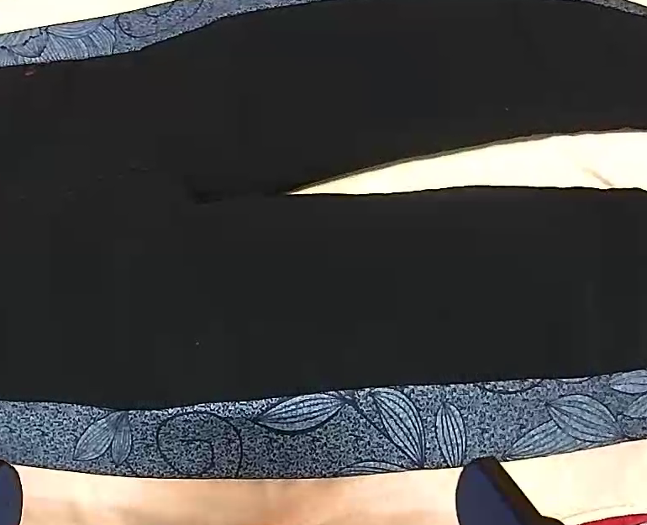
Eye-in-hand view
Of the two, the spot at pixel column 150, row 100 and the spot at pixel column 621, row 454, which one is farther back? The spot at pixel column 150, row 100.
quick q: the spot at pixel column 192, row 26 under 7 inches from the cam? No.
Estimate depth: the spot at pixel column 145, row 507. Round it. ~12 inches.
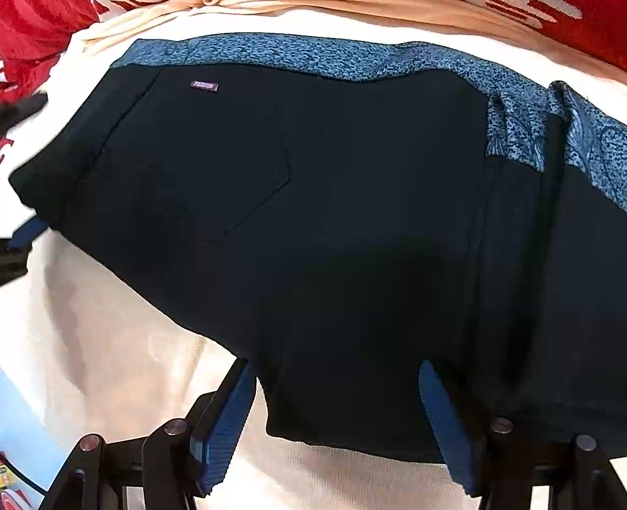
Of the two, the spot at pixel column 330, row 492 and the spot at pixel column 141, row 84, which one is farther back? The spot at pixel column 141, row 84.
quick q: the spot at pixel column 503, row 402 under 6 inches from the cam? Yes.
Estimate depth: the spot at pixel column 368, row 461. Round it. ~5 inches.
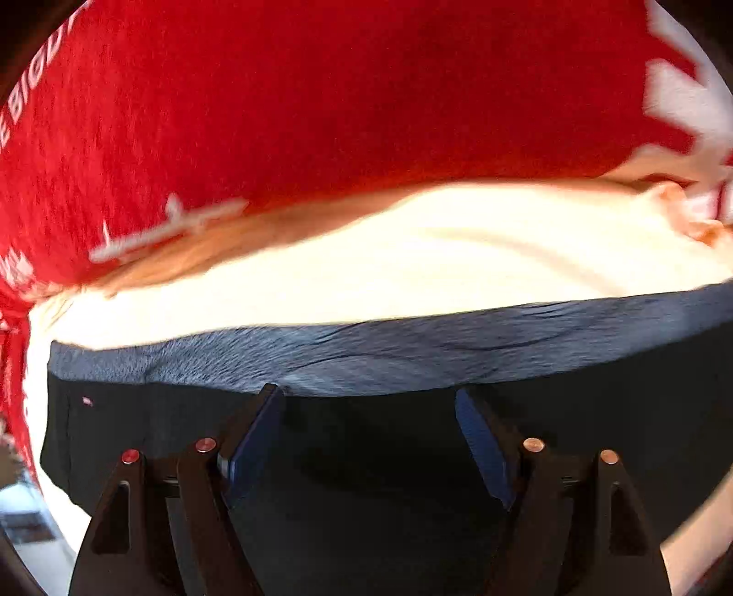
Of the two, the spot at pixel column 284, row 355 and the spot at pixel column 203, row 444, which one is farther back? The spot at pixel column 284, row 355.
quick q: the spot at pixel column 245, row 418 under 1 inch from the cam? No.
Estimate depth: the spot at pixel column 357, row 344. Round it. ~5 inches.
